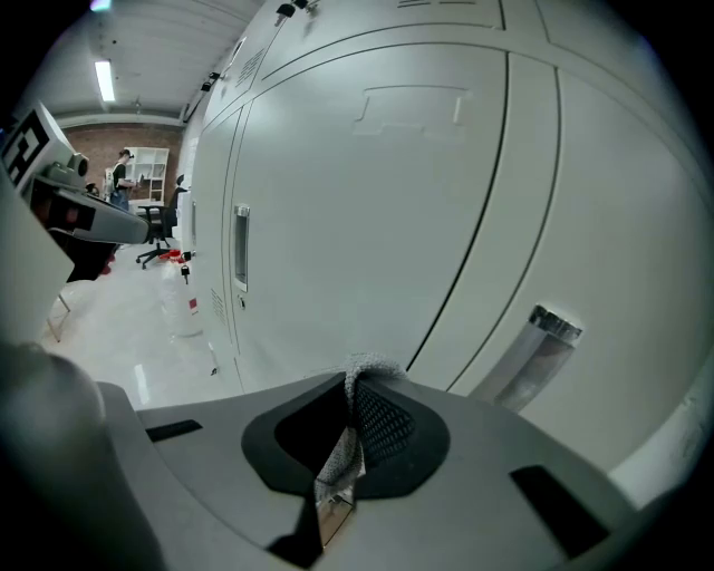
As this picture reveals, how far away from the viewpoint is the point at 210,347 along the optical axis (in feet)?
1.473

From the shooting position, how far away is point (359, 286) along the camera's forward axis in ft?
0.369

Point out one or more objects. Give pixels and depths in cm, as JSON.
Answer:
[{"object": "locker doors", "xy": [368, 202], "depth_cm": 9.5}]

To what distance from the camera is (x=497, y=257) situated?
69mm

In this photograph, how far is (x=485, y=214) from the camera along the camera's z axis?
0.219 feet

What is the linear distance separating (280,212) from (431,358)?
16.5cm

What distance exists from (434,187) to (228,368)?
57.7cm

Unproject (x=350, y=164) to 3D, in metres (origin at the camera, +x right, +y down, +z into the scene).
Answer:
(-0.002, -0.079, 0.094)

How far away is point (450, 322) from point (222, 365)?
1.995 feet

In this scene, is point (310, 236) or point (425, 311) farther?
point (310, 236)

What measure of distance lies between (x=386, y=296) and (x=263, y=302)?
14.8cm

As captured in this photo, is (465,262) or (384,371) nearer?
(465,262)

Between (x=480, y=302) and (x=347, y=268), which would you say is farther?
(x=347, y=268)

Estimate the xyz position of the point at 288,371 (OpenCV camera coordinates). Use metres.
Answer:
(-0.085, 0.109, 0.196)

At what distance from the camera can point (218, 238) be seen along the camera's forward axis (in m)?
0.221

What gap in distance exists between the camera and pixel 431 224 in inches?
3.22

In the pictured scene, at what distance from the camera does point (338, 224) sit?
10.9 centimetres

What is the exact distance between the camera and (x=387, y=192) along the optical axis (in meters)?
0.088
